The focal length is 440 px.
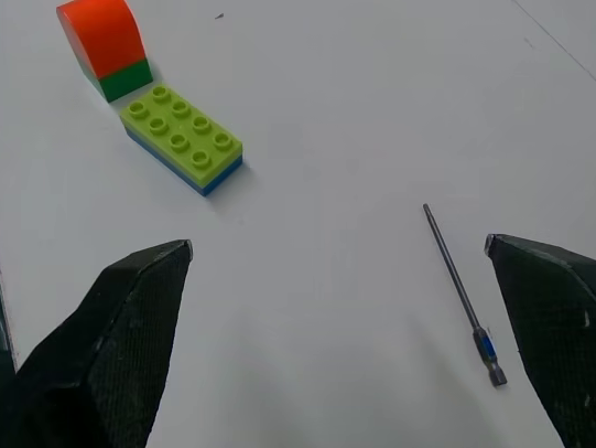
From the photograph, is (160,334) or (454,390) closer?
(160,334)

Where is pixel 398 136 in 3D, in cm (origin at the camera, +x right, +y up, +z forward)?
(6.2, 5.5, 26.9)

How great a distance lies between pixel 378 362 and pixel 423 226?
0.080 m

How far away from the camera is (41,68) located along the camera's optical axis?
262 millimetres

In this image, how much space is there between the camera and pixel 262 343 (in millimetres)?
198

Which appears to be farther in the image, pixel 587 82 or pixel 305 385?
pixel 587 82

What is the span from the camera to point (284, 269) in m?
0.221

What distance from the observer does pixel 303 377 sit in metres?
0.193

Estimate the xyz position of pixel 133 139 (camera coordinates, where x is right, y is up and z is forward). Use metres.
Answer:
(-0.093, 0.048, 0.244)

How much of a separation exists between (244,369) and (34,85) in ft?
0.690

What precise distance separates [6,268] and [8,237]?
1.6 cm

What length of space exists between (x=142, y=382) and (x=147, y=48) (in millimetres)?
262

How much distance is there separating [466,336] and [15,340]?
21.0cm

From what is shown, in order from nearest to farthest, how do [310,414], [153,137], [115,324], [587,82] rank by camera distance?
1. [115,324]
2. [310,414]
3. [153,137]
4. [587,82]

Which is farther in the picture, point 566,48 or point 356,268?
point 566,48

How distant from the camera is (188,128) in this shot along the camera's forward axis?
0.231 meters

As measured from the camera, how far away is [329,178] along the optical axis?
0.817 feet

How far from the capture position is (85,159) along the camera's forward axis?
0.238 metres

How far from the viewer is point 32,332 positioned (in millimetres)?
195

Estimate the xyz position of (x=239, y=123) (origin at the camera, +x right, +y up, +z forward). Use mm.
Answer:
(-35, 61, 261)

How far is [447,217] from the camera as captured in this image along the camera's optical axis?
9.64 inches

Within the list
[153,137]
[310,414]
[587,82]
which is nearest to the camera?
[310,414]

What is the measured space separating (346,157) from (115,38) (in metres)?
0.143
